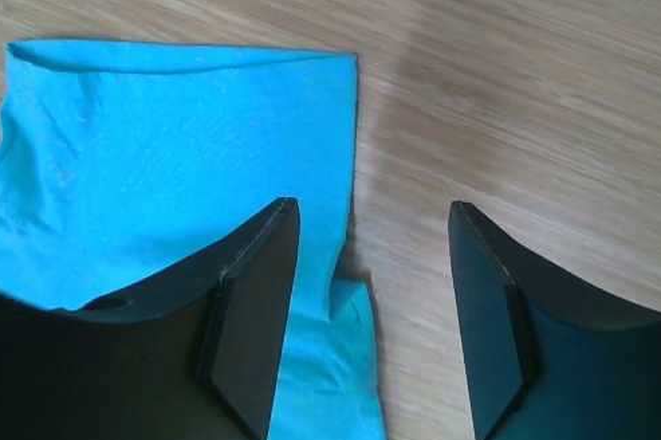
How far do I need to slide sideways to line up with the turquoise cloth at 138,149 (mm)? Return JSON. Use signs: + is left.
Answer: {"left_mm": 108}
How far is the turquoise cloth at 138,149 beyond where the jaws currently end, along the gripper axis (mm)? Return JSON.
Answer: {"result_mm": 70}
